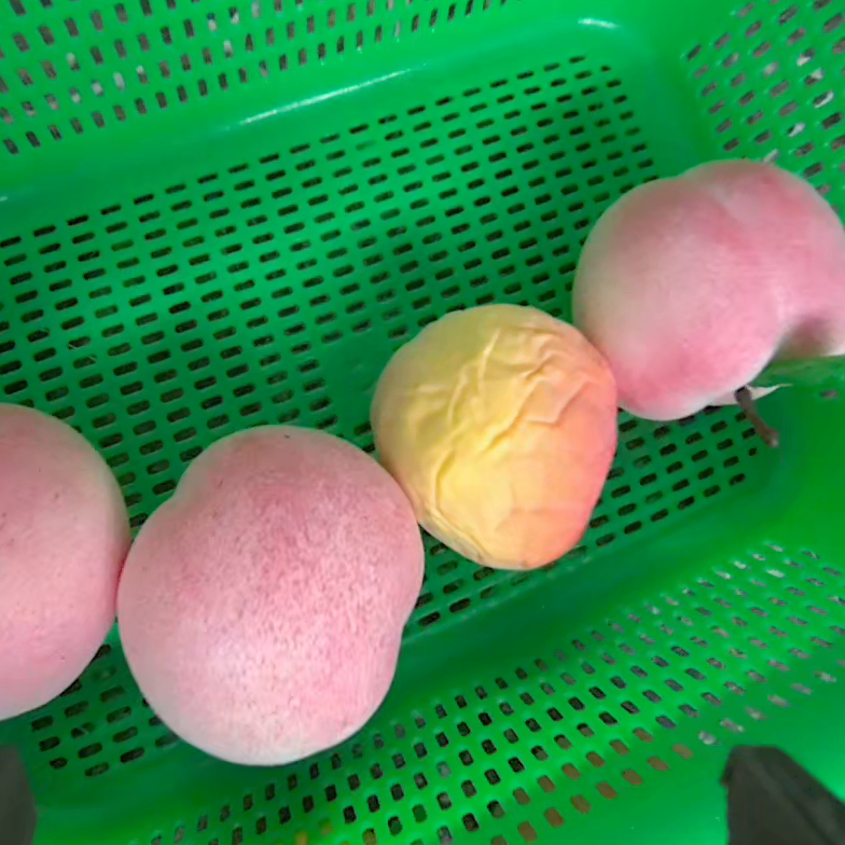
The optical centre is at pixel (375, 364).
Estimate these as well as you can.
From the gripper camera's point of view, where exactly is the pink peach? Please answer with x, y, z in centimeters using the axes x right, y down, z forward.

[-2.4, 5.0, 17.3]

